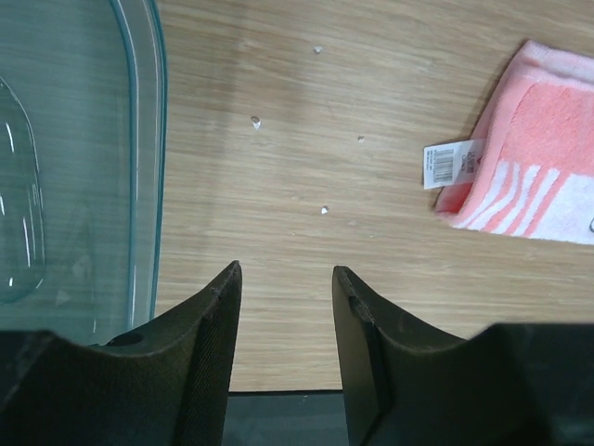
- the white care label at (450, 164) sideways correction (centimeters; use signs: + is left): -10.7
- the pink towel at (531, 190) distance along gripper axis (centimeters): 10.5
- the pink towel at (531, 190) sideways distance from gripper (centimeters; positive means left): -17.5
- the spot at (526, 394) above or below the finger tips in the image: below
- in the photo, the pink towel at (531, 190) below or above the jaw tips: above
